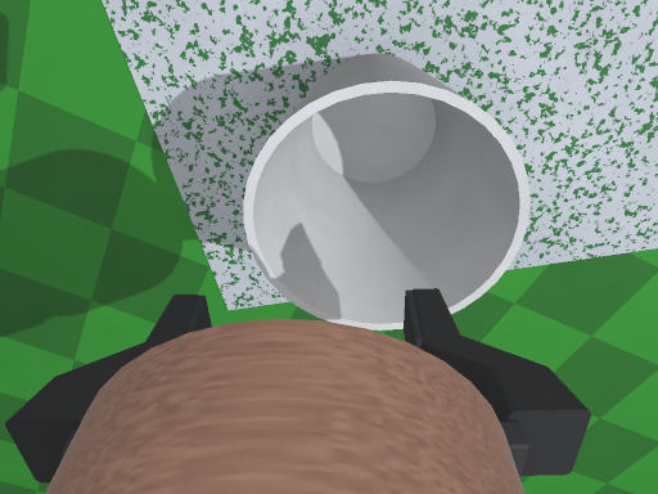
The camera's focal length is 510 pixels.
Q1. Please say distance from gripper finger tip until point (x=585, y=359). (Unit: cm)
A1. I estimate 23.7 cm.

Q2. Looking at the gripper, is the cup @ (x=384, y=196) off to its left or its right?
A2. My answer: right.

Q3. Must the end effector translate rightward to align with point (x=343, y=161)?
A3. Yes.

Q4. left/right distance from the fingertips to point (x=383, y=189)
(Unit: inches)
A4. About 1.2 in to the right, I think.

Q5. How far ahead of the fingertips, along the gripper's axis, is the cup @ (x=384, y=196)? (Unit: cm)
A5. Roughly 10.2 cm.

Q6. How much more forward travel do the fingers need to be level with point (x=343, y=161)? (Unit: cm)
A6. Point (x=343, y=161) is 11.3 cm ahead.

